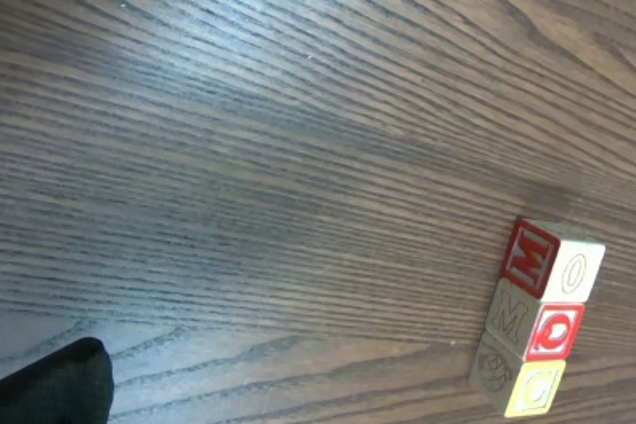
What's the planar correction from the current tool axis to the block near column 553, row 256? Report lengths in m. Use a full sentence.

It's 0.080 metres right and 0.059 metres down in the gripper's frame.

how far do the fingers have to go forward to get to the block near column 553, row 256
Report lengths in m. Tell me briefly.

Approximately 0.124 metres.

